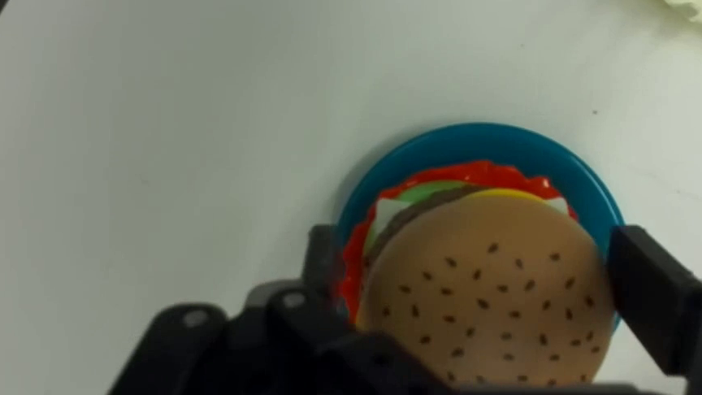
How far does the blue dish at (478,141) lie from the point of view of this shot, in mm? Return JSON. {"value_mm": 195}
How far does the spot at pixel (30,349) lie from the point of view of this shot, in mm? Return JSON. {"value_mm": 239}
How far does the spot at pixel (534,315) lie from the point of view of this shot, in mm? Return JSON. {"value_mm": 147}
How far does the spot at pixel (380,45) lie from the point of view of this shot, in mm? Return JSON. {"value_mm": 205}
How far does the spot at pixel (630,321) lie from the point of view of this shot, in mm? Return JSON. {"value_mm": 151}
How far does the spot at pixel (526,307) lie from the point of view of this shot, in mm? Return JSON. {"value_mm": 147}
